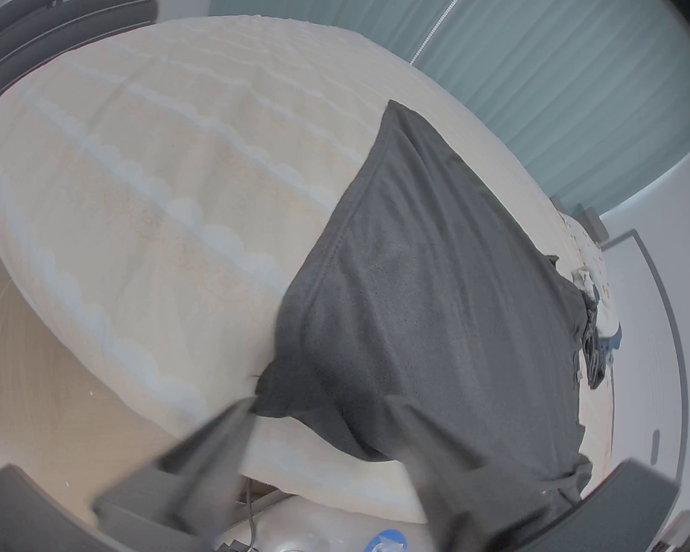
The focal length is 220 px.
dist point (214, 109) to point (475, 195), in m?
Around 0.329 m, point to point.
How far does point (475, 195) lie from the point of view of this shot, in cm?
Somewhere near 29.0 cm.
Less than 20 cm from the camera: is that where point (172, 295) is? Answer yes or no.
Yes.
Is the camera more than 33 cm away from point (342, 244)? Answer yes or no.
No.
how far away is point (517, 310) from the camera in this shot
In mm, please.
Roughly 233 mm from the viewpoint.
